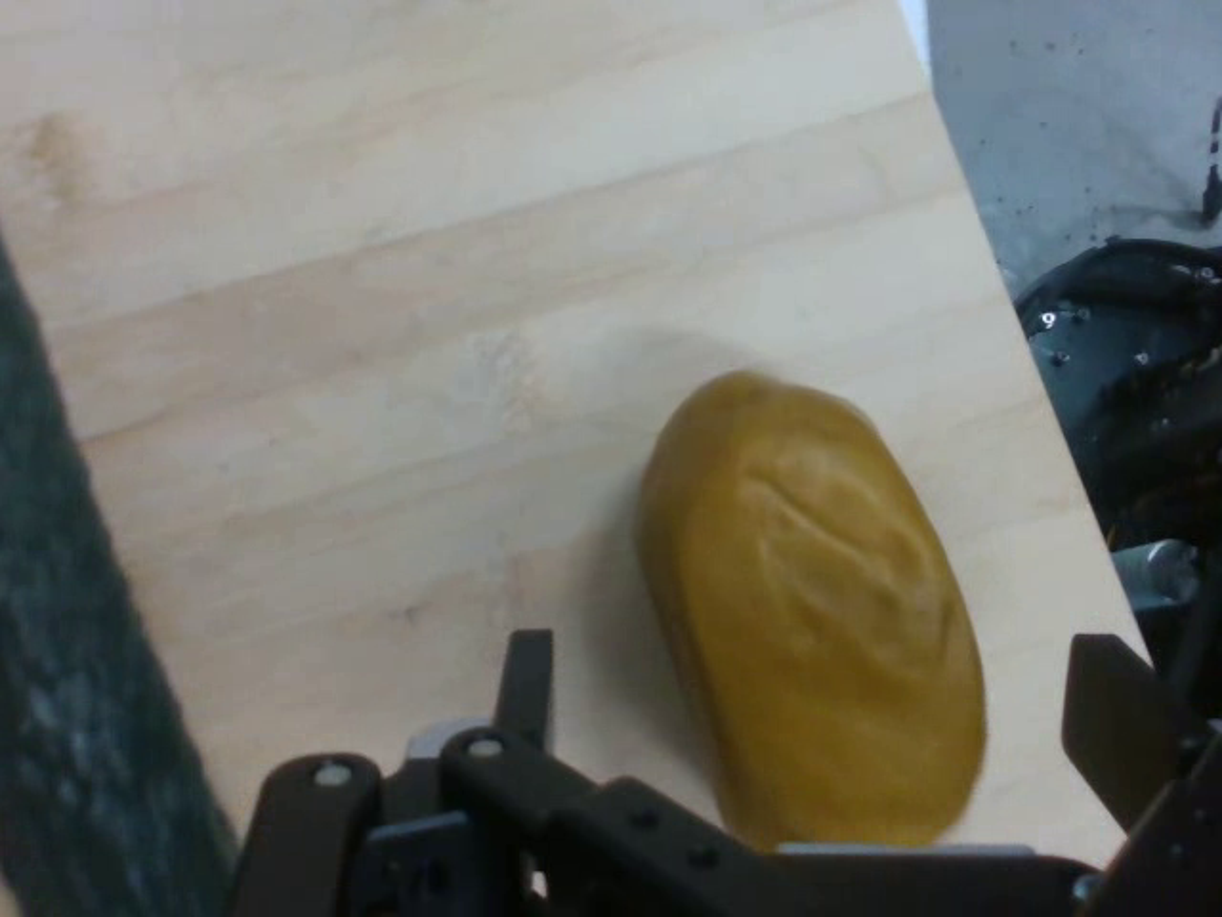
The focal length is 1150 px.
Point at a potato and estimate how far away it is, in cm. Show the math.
Position in the image: (804, 587)
Endpoints: (674, 659), (950, 568)
Span in the image = √((950 - 674)² + (659 - 568)²) = 291 px
True span ≈ 4.9 cm
Distance from the camera = focal length · true span / span in the image = 1150 · 4.9 / 291 = 19.4 cm
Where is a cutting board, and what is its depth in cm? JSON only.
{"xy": [384, 272], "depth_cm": 23.9}
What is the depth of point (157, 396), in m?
0.231
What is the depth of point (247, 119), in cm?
24.1
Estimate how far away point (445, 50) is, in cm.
24.6
